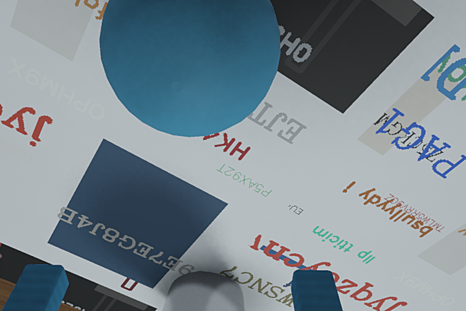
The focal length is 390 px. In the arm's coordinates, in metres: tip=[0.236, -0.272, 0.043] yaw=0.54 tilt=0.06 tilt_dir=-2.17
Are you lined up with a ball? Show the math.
Ball: at (190, 61)
Spot straight below the gripper: (206, 134)
Error right in the picture ≈ -0.004 m
Error up in the picture ≈ 0.033 m
Picture right, in the arm's axes = (cos(yaw), sin(yaw)) = (cos(0.54), sin(0.54)) = (0.858, 0.514)
Picture up, in the arm's axes = (-sin(yaw), cos(yaw)) = (-0.514, 0.858)
Move = error right × picture right + error up × picture up = -0.004 × (0.858, 0.514) + 0.033 × (-0.514, 0.858) = (-0.020, 0.026) m
Goal = tip + move = (0.236, -0.272) + (-0.020, 0.026) = (0.216, -0.246) m
Length of the move = √((-0.020)² + 0.026²) = 0.033 m
Lined up (within 0.02 m)? 0.033 ≥ 0.02, so no
